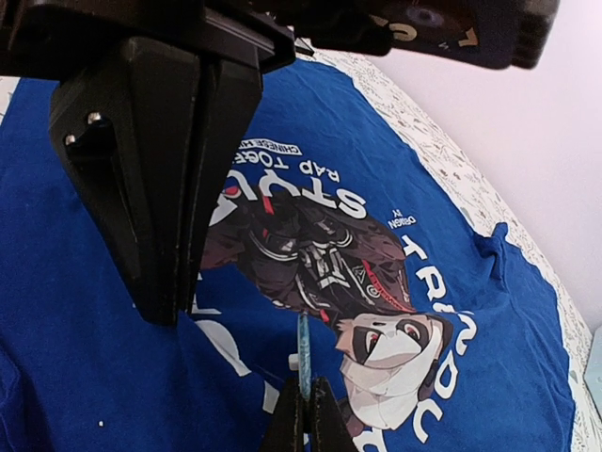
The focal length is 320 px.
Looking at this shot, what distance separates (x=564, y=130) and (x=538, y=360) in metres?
0.414

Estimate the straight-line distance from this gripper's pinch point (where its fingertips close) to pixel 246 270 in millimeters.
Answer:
78

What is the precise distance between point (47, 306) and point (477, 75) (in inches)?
27.69

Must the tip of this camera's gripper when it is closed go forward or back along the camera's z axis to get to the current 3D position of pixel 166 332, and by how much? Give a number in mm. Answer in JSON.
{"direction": "forward", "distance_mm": 30}

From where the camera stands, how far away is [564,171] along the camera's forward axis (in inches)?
16.88

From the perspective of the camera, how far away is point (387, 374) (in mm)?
146

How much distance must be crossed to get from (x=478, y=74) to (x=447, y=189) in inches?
12.96

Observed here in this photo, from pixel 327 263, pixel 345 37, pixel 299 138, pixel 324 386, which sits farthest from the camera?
pixel 299 138

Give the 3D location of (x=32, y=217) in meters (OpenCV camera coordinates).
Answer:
(-0.135, -0.004, 0.121)

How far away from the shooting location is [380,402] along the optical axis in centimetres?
14.2

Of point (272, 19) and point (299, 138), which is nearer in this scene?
point (272, 19)

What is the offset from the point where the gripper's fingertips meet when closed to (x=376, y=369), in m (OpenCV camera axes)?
(0.035, 0.018, 0.049)

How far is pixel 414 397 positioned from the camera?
0.156 metres

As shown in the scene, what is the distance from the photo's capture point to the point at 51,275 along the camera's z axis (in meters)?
0.111

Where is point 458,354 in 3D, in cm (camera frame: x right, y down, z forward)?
(10.9, 9.1, 19.5)

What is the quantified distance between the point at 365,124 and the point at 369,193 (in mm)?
142

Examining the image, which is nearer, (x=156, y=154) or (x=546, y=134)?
(x=156, y=154)

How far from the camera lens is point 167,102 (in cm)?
6.4

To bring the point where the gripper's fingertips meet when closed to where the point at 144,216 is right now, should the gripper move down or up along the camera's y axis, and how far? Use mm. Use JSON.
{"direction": "up", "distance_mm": 54}

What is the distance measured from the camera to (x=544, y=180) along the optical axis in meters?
0.461

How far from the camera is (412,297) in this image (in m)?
0.214

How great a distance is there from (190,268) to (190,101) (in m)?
0.046

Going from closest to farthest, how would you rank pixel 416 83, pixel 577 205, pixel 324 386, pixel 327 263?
pixel 324 386 < pixel 327 263 < pixel 577 205 < pixel 416 83

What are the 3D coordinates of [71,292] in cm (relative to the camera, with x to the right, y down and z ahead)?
(-10.1, 3.0, 11.3)

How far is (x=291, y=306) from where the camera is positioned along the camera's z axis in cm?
16.3

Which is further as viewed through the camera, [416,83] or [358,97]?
[416,83]

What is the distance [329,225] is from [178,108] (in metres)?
0.164
